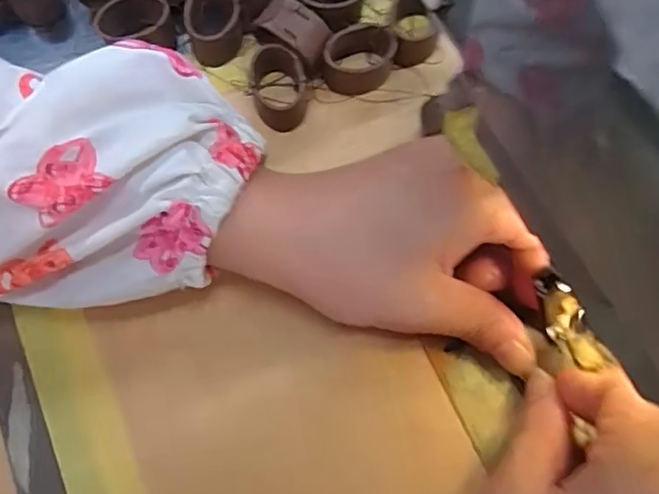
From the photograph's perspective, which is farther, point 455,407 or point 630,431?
point 455,407

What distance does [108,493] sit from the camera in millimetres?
205

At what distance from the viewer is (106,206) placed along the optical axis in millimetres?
187

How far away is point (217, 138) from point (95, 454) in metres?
0.12

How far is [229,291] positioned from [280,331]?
0.085 feet

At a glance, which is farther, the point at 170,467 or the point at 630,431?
the point at 170,467

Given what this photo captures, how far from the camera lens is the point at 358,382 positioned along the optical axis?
220 millimetres

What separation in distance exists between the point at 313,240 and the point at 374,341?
0.187 feet

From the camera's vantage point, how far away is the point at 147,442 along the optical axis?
21.0cm

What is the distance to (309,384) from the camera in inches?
8.64

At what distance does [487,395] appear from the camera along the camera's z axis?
8.65 inches

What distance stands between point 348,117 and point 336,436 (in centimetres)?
13.5

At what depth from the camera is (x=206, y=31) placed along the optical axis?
247 mm

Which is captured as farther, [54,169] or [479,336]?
[479,336]

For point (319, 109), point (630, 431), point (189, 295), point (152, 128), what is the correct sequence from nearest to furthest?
1. point (630, 431)
2. point (152, 128)
3. point (189, 295)
4. point (319, 109)

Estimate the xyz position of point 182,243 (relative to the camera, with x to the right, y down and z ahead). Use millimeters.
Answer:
(-47, -1, 187)

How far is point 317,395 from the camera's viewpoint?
218 millimetres

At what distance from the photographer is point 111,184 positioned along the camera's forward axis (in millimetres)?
184

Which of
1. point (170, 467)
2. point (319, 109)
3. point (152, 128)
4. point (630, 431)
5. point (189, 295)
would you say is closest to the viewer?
point (630, 431)

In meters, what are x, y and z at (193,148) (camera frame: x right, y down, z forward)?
(-0.043, -0.031, 0.185)

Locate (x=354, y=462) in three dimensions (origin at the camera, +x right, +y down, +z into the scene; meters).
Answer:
(0.009, 0.077, 0.211)

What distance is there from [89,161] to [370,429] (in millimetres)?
132

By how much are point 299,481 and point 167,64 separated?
0.501 feet
